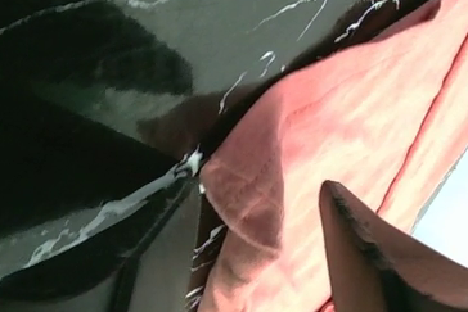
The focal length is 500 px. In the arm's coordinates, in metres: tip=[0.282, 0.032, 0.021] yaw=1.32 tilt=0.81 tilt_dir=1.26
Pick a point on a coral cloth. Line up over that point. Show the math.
Coral cloth: at (378, 118)
Spot straight below the gripper: (255, 191)
Error right in the image ~ 0.094 m
Error up in the image ~ -0.058 m (measured parallel to the ground, though from here the point appears above the landing spot)
Image right, in the arm's axes = (cos(yaw), sin(yaw)) = (cos(1.32), sin(1.32)) = (0.248, 0.969)
Image up, in the arm's axes = (-sin(yaw), cos(yaw)) = (-0.969, 0.248)
Move = error right * image right + error up * image up = 0.094 * (0.248, 0.969) + (-0.058) * (-0.969, 0.248) = (0.080, 0.077) m
Goal = tip + move = (0.282, 0.032) + (0.080, 0.077) = (0.362, 0.109) m
Distance to move = sqrt(0.080**2 + 0.077**2) = 0.111 m
Lined up before moving (within 0.02 m)? 0.111 >= 0.02, so no
